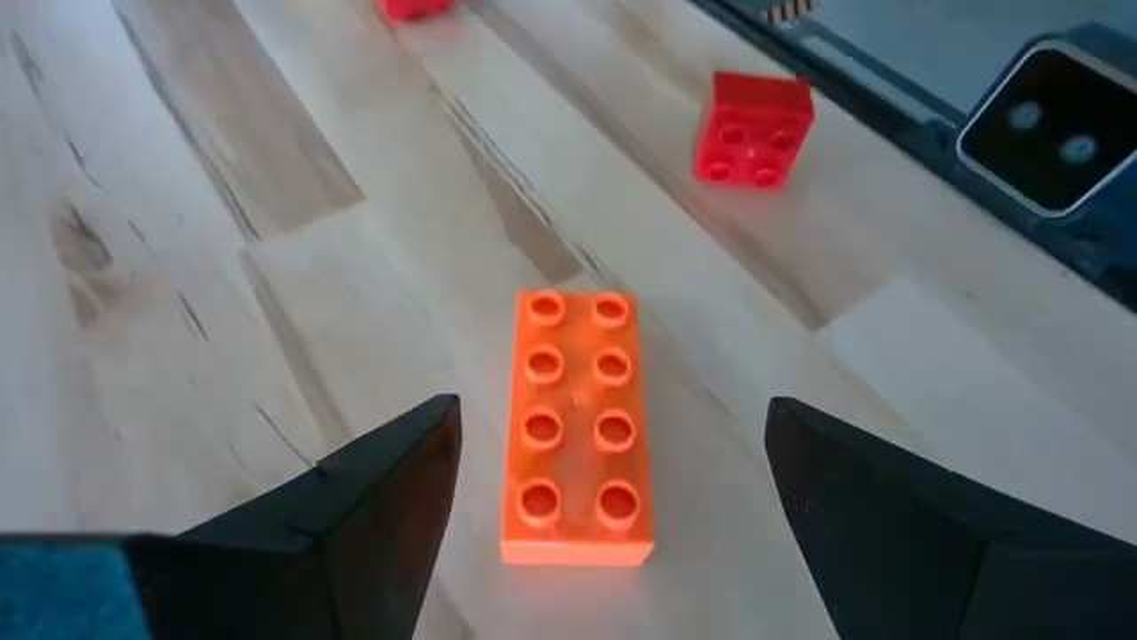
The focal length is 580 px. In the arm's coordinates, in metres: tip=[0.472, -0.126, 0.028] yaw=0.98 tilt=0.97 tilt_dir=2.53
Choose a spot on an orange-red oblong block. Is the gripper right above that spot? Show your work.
Orange-red oblong block: at (576, 427)
Going straight down, the gripper lands at: (618, 458)
Gap right in the image ≈ -0.009 m
Gap up in the image ≈ 0.007 m
Image right, in the arm's axes = (cos(yaw), sin(yaw)) = (cos(0.98), sin(0.98)) = (0.557, 0.830)
Image up, in the arm's axes = (-sin(yaw), cos(yaw)) = (-0.830, 0.557)
Move = gap right × image right + gap up × image up = -0.009 × (0.557, 0.830) + 0.007 × (-0.830, 0.557) = (-0.011, -0.004) m
Goal = tip + move = (0.472, -0.126) + (-0.011, -0.004) = (0.461, -0.130) m
Distance to move = √((-0.011)² + (-0.004)²) = 0.012 m
Lined up (within 0.02 m)? 0.012 < 0.02, so yes
